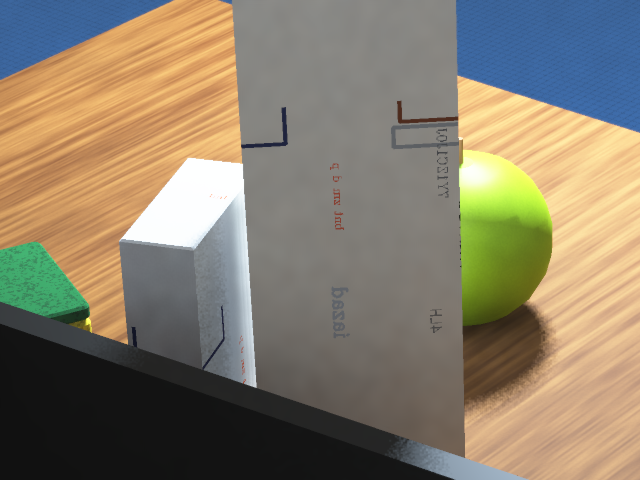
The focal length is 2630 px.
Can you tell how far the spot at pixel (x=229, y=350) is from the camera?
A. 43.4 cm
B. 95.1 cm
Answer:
B
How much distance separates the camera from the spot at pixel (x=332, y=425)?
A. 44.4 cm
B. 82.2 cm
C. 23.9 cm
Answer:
B
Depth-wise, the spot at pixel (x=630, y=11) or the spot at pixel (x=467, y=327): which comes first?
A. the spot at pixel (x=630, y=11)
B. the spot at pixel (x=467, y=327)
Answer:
B
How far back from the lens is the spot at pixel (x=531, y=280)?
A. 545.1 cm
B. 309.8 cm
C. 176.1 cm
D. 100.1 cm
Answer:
D
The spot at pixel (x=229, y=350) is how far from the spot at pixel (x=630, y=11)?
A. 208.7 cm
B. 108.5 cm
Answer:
A
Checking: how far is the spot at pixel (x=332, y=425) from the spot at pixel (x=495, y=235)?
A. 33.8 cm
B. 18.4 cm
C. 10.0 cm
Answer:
B
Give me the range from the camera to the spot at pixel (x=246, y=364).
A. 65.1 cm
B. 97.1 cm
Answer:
B
